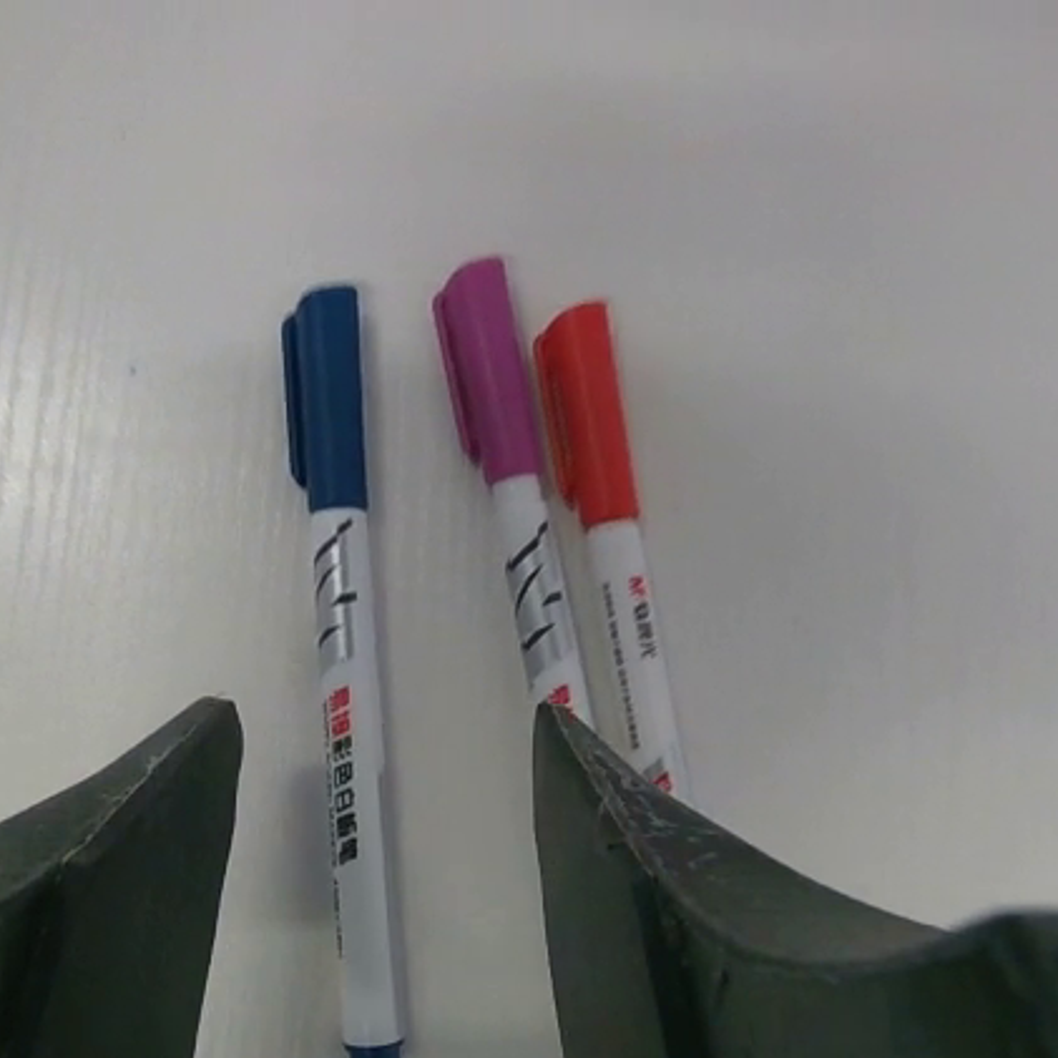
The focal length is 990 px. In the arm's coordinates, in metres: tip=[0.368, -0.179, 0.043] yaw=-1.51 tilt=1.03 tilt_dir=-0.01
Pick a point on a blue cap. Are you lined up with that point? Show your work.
Blue cap: at (322, 327)
Going straight down, the gripper lands at: (415, 738)
Offset right in the picture ≈ -0.019 m
Offset up in the picture ≈ 0.073 m
Picture right, in the arm's axes = (cos(yaw), sin(yaw)) = (cos(-1.51), sin(-1.51)) = (0.061, -0.998)
Picture up, in the arm's axes = (-sin(yaw), cos(yaw)) = (0.998, 0.061)
Move = offset right × picture right + offset up × picture up = -0.019 × (0.061, -0.998) + 0.073 × (0.998, 0.061) = (0.072, 0.023) m
Goal = tip + move = (0.368, -0.179) + (0.072, 0.023) = (0.440, -0.156) m
Distance to move = √(0.072² + 0.023²) = 0.076 m
Lined up (within 0.02 m)? 0.076 ≥ 0.02, so no
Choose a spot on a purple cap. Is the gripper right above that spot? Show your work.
Purple cap: at (491, 390)
Going straight down, the gripper lands at: (415, 738)
Offset right in the picture ≈ 0.013 m
Offset up in the picture ≈ 0.062 m
Picture right, in the arm's axes = (cos(yaw), sin(yaw)) = (cos(-1.51), sin(-1.51)) = (0.061, -0.998)
Picture up, in the arm's axes = (-sin(yaw), cos(yaw)) = (0.998, 0.061)
Move = offset right × picture right + offset up × picture up = 0.013 × (0.061, -0.998) + 0.062 × (0.998, 0.061) = (0.063, -0.009) m
Goal = tip + move = (0.368, -0.179) + (0.063, -0.009) = (0.431, -0.188) m
Distance to move = √(0.063² + (-0.009)²) = 0.064 m
Lined up (within 0.02 m)? 0.064 ≥ 0.02, so no
